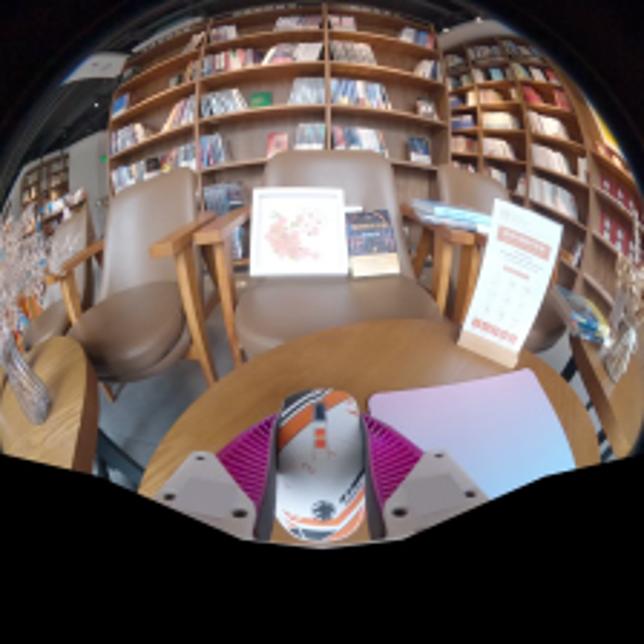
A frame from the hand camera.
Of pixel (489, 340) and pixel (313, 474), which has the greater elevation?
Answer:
Pixel (313, 474)
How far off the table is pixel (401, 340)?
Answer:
0.0 cm
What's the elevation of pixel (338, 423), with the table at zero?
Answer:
9.4 cm
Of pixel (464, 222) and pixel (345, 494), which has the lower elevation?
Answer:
Pixel (345, 494)
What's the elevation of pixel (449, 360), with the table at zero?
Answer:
0.0 cm
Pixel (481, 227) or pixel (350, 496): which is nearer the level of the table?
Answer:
Pixel (350, 496)
